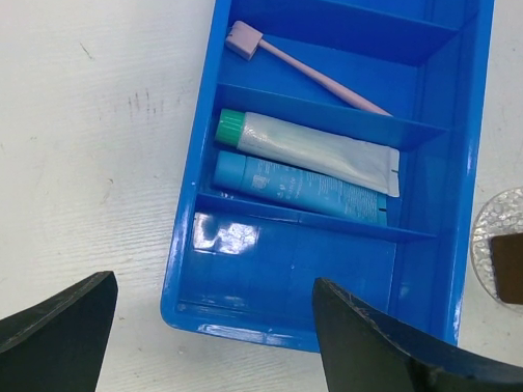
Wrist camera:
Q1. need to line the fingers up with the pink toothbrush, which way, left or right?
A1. right

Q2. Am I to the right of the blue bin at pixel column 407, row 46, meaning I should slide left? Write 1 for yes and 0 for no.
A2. 0

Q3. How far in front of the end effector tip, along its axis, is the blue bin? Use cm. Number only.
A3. 26.5

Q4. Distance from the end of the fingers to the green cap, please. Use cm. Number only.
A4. 20.2

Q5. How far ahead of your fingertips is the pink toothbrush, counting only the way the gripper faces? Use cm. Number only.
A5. 26.5

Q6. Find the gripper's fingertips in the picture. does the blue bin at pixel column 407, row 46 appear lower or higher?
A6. higher

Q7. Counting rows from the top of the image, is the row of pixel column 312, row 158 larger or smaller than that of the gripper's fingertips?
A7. smaller

